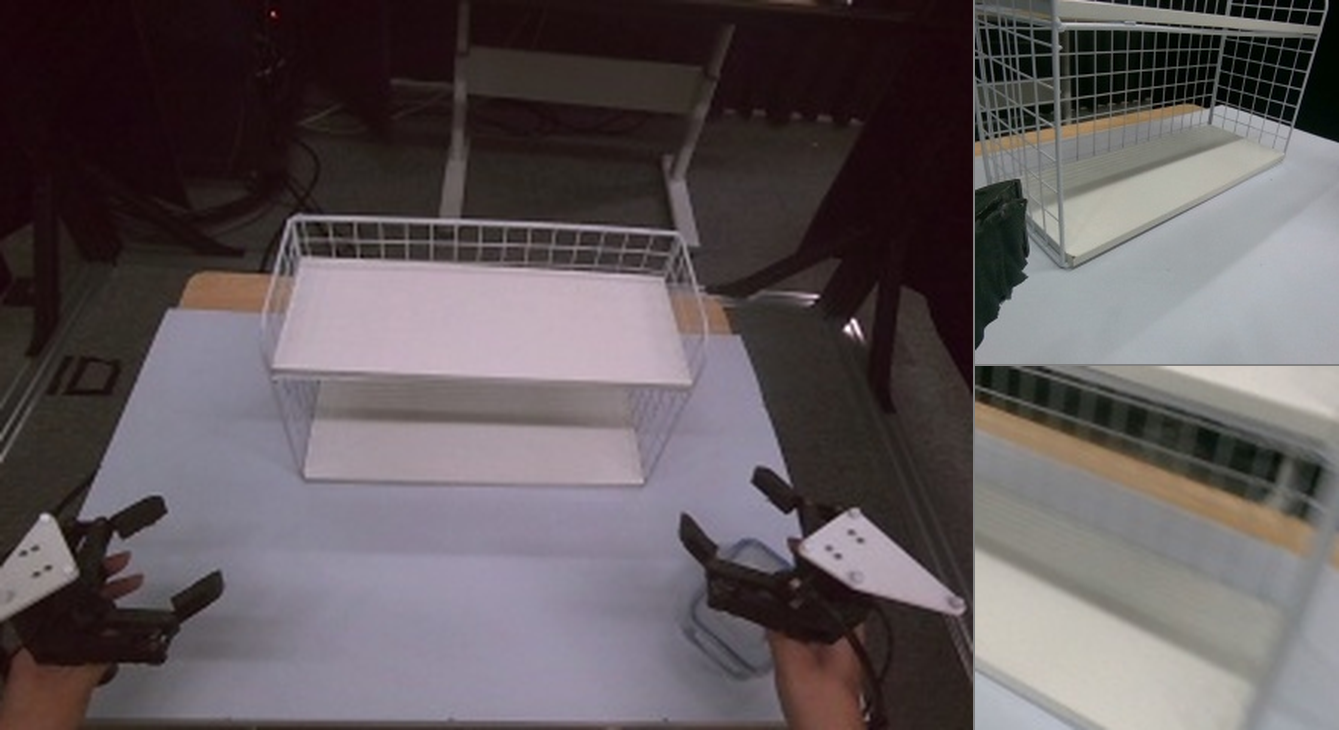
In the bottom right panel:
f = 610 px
Am I right that the point at (976, 536) is closer to the camera than the rack @ (1053, 447), or not?
yes
Range to the point at (1112, 378)?
22.2 cm
State how much farther from the camera the point at (1323, 584) is than the point at (1260, 628).
7.3 cm
